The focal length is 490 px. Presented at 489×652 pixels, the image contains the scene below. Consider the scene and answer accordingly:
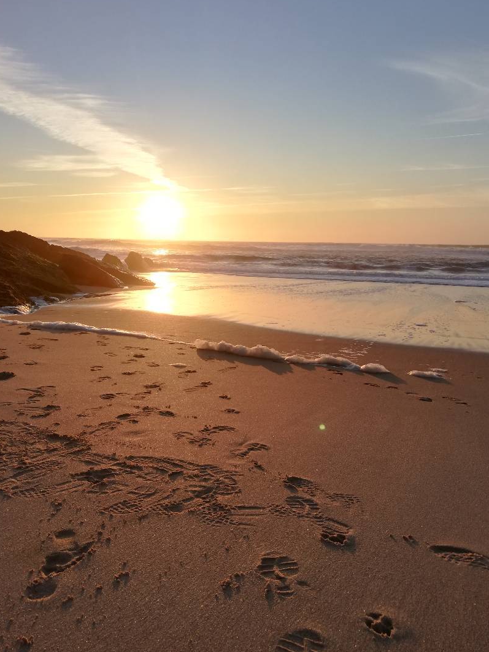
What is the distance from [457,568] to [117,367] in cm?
367

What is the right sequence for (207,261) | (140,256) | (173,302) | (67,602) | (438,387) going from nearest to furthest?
(67,602)
(438,387)
(173,302)
(140,256)
(207,261)

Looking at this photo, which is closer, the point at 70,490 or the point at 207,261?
the point at 70,490

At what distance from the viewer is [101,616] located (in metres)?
1.76

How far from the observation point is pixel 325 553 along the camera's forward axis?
2154 millimetres

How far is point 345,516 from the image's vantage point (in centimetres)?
243

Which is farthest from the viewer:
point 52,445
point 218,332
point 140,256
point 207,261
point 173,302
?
point 207,261

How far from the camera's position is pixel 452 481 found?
9.26 ft

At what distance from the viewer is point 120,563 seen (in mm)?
2027

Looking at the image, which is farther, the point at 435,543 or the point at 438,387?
the point at 438,387

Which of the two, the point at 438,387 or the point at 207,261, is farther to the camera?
the point at 207,261

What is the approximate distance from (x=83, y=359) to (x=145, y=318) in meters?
3.07

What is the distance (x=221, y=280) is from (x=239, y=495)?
14.1 metres

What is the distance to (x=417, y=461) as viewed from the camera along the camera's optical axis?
306 cm

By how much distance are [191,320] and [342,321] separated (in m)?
2.59

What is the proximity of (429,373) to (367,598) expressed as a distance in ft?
12.0

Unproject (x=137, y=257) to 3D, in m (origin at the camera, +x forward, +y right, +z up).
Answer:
(20.51, -4.54, 2.88)

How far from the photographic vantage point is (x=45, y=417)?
3.48 metres

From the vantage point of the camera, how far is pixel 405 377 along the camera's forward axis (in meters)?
5.11

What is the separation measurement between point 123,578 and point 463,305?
35.8 feet

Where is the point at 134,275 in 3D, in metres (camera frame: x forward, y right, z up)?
(15.63, -3.54, 1.62)

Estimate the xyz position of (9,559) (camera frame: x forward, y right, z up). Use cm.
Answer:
(202, -97, -96)

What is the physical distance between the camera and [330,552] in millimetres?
2160
